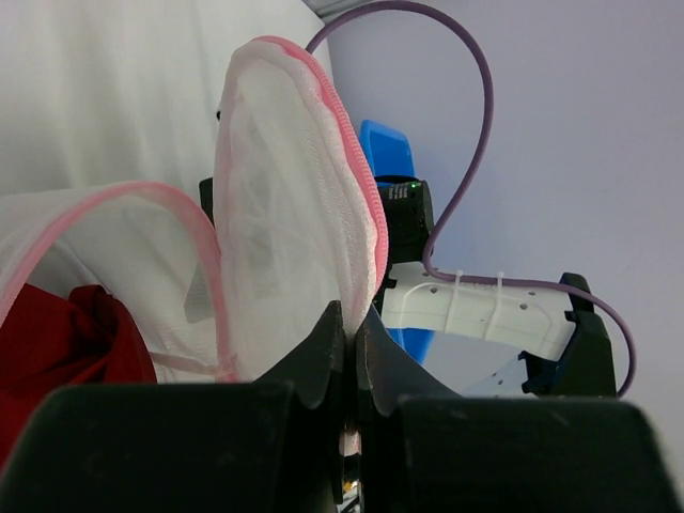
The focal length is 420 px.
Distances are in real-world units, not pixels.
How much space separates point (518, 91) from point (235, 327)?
0.746 m

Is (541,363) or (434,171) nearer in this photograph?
(541,363)

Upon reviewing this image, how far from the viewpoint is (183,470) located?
0.099 feet

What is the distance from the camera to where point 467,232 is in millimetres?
831

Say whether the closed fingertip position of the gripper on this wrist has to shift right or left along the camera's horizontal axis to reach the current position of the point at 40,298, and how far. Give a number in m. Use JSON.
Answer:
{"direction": "left", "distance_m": 0.191}

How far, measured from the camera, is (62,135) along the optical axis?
28.7 centimetres

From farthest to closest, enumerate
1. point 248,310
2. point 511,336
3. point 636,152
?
point 636,152, point 511,336, point 248,310

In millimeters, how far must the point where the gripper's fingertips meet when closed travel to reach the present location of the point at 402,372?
67

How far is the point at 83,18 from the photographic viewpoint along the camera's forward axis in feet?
1.031

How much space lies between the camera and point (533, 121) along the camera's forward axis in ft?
2.488

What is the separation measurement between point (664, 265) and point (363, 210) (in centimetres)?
81.5

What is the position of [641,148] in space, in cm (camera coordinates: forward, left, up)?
(70.1, -50.0, 18.5)

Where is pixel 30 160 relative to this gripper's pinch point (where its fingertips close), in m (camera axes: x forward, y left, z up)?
(0.116, 0.204, 0.081)

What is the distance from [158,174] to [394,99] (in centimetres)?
59.4

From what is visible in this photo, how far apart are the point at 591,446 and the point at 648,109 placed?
0.856 m

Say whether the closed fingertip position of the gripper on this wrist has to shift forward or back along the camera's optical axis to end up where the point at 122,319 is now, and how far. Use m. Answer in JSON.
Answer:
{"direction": "forward", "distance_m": 0.141}

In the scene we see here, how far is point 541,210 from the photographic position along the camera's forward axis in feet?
2.552

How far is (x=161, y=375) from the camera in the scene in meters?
0.344

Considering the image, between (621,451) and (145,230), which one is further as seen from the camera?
(145,230)

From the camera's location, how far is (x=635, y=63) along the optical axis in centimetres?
68.5

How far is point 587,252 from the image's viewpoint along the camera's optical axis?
29.99 inches

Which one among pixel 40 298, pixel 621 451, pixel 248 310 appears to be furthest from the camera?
pixel 40 298

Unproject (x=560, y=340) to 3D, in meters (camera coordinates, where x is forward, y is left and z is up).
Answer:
(0.383, -0.197, -0.077)

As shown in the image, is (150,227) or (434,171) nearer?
(150,227)

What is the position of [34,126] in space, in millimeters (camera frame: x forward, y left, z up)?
(269, 204, 85)

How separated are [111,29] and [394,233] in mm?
289

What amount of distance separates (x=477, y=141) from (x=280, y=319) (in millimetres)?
722
